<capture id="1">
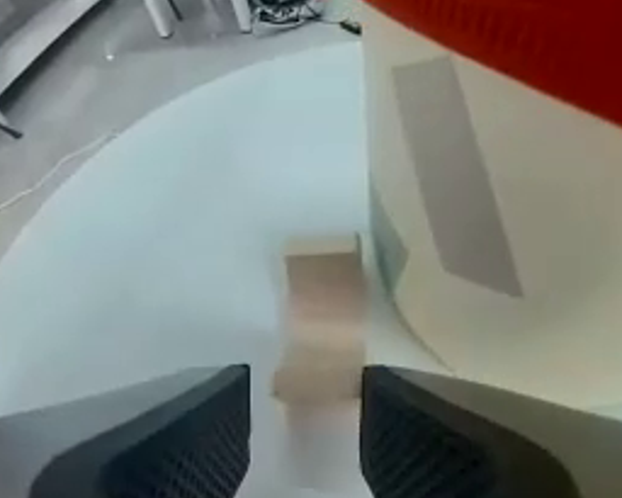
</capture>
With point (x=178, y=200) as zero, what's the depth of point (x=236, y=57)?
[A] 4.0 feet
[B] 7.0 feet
A
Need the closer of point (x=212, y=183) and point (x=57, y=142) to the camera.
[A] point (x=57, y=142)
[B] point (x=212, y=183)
B
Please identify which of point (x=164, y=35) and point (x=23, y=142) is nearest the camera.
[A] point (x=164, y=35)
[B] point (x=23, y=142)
B
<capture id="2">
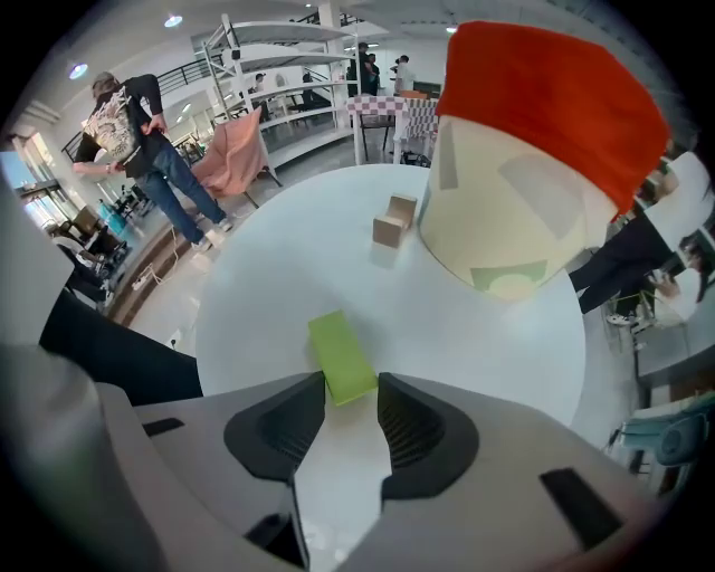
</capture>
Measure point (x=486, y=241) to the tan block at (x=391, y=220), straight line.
0.3 feet
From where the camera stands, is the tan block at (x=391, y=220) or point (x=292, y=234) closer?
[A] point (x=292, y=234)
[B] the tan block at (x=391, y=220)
B
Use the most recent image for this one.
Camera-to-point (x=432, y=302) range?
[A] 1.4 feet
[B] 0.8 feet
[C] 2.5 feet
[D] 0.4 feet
D
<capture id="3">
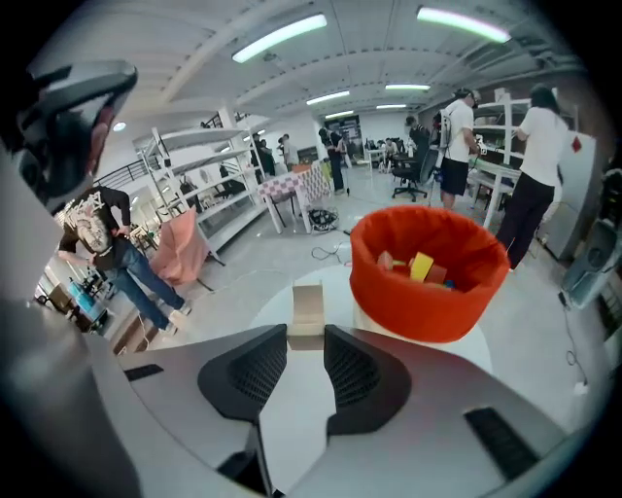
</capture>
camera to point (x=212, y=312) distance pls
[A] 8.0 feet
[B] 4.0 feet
B
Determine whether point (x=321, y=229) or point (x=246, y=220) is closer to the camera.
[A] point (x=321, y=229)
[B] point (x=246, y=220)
A
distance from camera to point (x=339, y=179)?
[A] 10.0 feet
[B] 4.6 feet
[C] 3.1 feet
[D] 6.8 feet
A
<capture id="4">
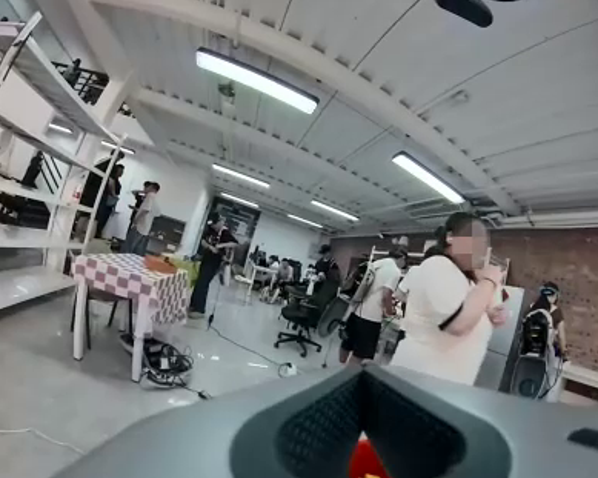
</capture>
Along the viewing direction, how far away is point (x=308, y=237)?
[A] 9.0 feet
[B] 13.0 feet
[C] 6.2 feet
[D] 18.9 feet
D
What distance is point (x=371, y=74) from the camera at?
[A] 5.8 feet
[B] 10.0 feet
A
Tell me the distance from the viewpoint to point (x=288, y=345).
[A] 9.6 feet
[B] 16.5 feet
A
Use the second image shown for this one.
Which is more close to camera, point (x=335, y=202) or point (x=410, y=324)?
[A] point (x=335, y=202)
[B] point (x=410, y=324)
B
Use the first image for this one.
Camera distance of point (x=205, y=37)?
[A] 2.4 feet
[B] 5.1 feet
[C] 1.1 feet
B
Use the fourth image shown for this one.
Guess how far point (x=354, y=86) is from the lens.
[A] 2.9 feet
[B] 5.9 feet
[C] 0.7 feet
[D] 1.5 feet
B
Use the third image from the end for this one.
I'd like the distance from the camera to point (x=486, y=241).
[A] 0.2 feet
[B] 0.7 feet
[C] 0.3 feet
C
